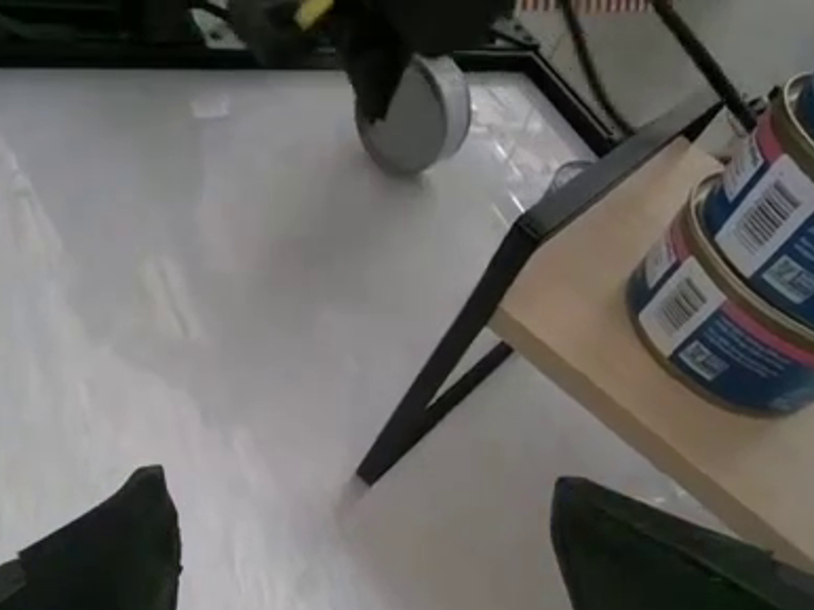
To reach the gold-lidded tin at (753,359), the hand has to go right.
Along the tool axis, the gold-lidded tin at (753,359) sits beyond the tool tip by 5 in.
